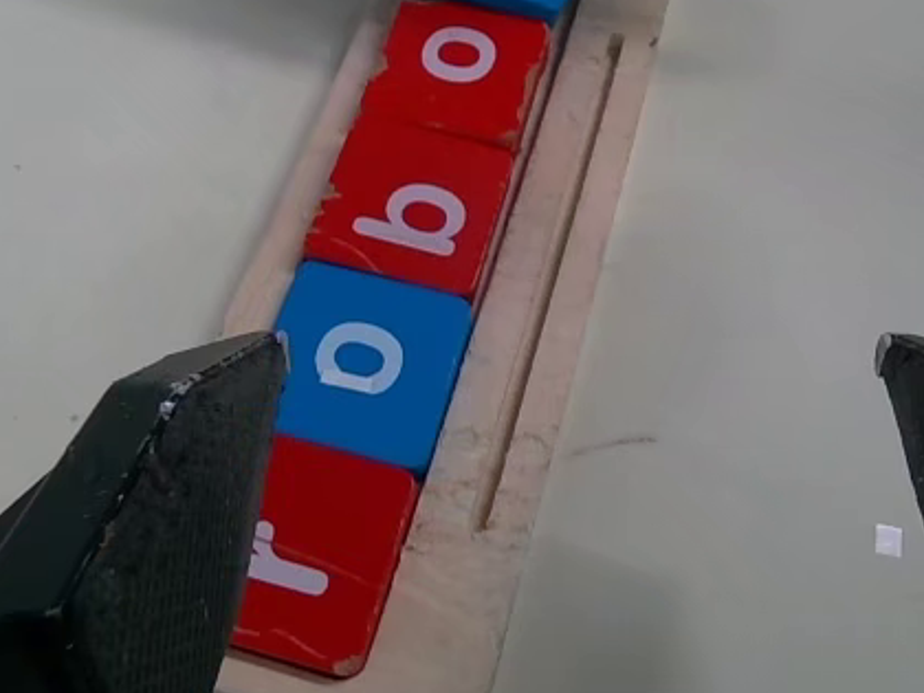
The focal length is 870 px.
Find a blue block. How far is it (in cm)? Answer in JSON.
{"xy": [377, 346], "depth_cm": 14.5}
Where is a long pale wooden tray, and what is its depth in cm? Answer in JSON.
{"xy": [421, 691], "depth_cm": 12.6}
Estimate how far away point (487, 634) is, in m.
0.129
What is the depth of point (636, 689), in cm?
12.8
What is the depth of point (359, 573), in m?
0.129
